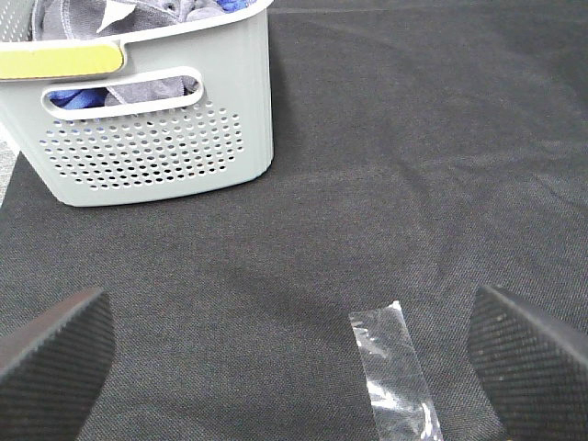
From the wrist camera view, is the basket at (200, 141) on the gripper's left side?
yes

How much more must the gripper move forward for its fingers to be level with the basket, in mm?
302 millimetres

